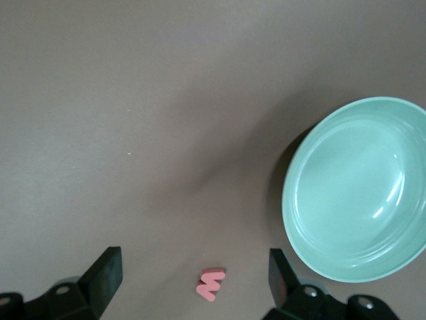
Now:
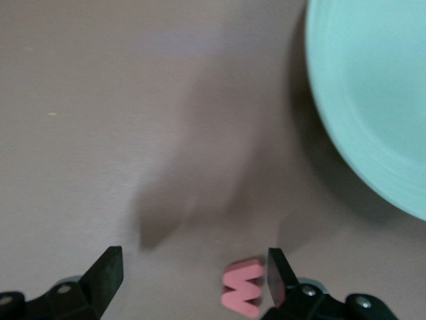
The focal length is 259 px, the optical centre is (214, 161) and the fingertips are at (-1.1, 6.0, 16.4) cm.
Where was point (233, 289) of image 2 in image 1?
[205, 283]
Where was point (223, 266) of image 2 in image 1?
[201, 269]
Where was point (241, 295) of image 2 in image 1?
[208, 288]
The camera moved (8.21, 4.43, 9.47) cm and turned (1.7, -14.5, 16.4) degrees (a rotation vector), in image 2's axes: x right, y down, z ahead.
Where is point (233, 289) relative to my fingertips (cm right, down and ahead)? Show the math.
Same point in image 1: (205, 283)
Lens distortion: small
Without the rotation = (205, 283) rotated by (-1.7, 14.5, -16.4) degrees = (309, 286)
Parallax in x = 309 - 233 = 76 px
Pixels from centre = 309 - 214 = 95 px
Depth = (focal length × move right - pixels from centre × move ahead) / parallax = (259 × 8.21 - 95 × 9.47) / 76 = (2126.39 - 899.65) / 76 = 1226.74 / 76 = 16.1 cm
Right of the camera = (x - centre x) × depth / focal length = (233 - 214) × 16.1 / 259 = 1.2 cm
Down from the camera = (y - centre y) × depth / focal length = (289 - 161) × 16.1 / 259 = 8.0 cm
From the fingertips = (right, down, depth) - fingertips = (1.2, 8.0, 16.1) - (-1.1, 6.0, 16.4) = (2.3, 2.0, -0.3) cm
Is that point where the fingertips would close? no
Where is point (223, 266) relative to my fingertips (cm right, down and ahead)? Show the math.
Same point in image 1: (201, 269)
Lens distortion: small
Without the rotation = (201, 269) rotated by (-1.7, 14.5, -16.4) degrees = (301, 272)
Parallax in x = 301 - 223 = 78 px
Pixels from centre = 301 - 214 = 87 px
Depth = (focal length × move right - pixels from centre × move ahead) / parallax = (259 × 8.21 - 87 × 9.47) / 78 = (2126.39 - 823.89) / 78 = 1302.5 / 78 = 16.7 cm
Right of the camera = (x - centre x) × depth / focal length = (223 - 214) × 16.7 / 259 = 0.6 cm
Down from the camera = (y - centre y) × depth / focal length = (266 - 161) × 16.7 / 259 = 6.8 cm
From the fingertips = (right, down, depth) - fingertips = (0.6, 6.8, 16.7) - (-1.1, 6.0, 16.4) = (1.7, 0.8, 0.3) cm
Is that point where the fingertips would close? yes
